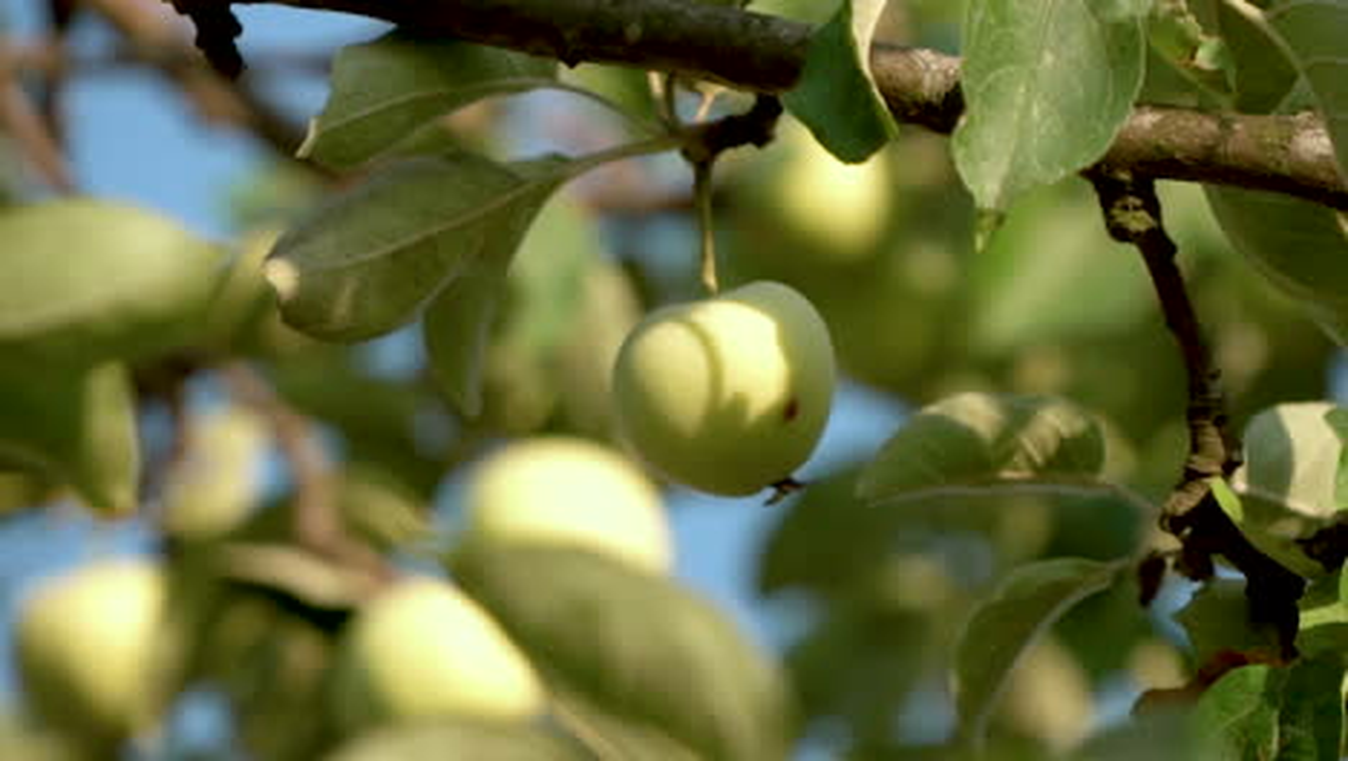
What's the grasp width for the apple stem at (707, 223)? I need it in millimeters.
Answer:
3 millimetres
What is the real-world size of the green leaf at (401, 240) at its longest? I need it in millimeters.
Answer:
65 millimetres
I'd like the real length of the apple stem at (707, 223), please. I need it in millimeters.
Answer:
29 millimetres
